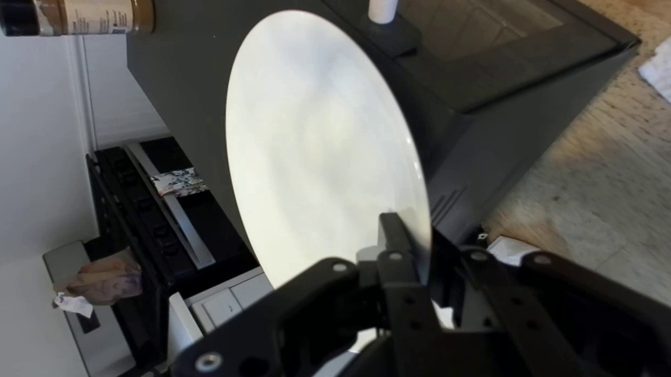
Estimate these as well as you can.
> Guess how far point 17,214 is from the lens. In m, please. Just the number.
1.671
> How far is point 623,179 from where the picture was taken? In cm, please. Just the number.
28.3
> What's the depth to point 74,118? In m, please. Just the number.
1.534
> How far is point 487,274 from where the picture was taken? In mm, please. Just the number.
114
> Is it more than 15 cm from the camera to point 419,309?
No
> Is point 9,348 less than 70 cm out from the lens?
No
